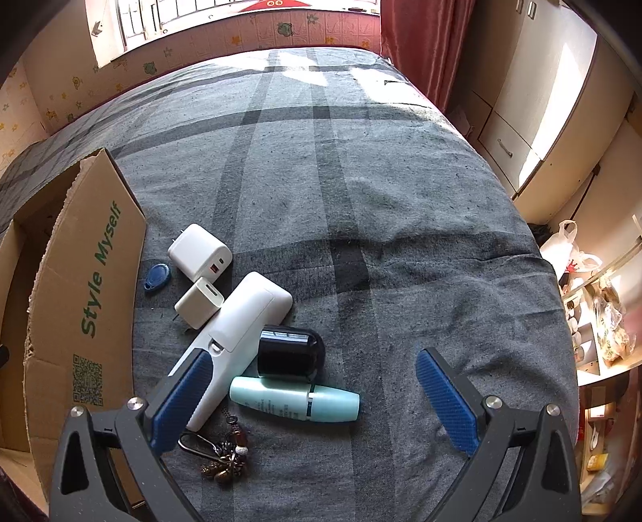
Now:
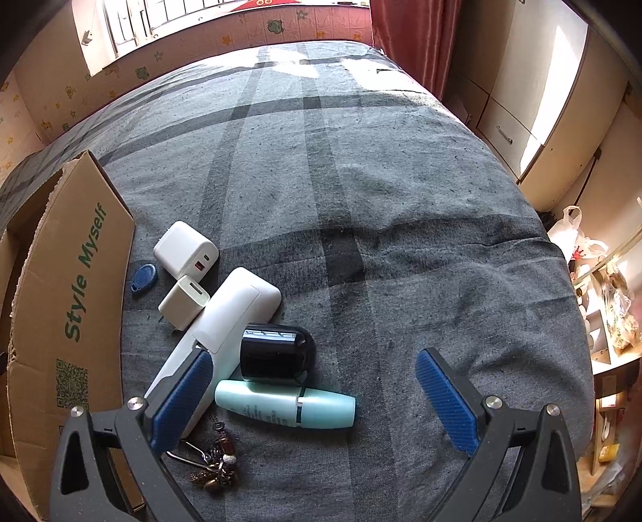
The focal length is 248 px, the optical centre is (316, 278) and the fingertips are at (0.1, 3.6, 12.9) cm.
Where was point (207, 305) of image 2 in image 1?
[223, 306]
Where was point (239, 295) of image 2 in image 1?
[254, 298]
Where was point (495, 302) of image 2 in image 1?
[486, 313]
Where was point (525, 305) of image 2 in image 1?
[514, 316]
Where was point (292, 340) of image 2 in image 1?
[305, 341]
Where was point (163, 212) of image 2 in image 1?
[176, 213]
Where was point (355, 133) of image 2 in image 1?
[362, 147]
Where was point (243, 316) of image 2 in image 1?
[258, 318]
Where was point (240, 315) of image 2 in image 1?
[255, 317]
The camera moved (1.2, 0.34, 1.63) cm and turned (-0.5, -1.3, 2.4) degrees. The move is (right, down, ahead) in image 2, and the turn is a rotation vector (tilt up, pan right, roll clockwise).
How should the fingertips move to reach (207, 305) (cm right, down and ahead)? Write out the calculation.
Match in image 1: (223, 306)
Lens distortion: too large to triangulate
Estimated depth ~ 16.5 cm
Right of the camera ~ -7.8 cm
Down from the camera ~ 2.0 cm
Offset = (right, down, depth) - fingertips = (-7.8, 2.0, 16.5) - (0.1, 3.6, 12.9) = (-7.9, -1.6, 3.6) cm
If I closed now, would that point be between the fingertips? no
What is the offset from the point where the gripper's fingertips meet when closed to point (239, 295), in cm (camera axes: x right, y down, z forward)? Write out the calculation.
Match in image 1: (254, 298)
Lens distortion: small
Without the rotation = (254, 298) rotated by (0.5, 1.3, -2.4) degrees = (261, 298)
Parallax in x = 261 - 239 = 22 px
Pixels from centre = 261 - 316 = -55 px
Depth = (focal length * move right - pixels from centre * move ahead) / parallax = (248 * 1.2 - (-55) * 1.63) / 22 = (297.6 - (-89.65)) / 22 = 387.25 / 22 = 17.6 cm
Right of the camera ~ -5.7 cm
Down from the camera ~ 1.2 cm
Offset = (right, down, depth) - fingertips = (-5.7, 1.2, 17.6) - (0.1, 3.6, 12.9) = (-5.8, -2.4, 4.7) cm
If I closed now, would that point be between the fingertips? no
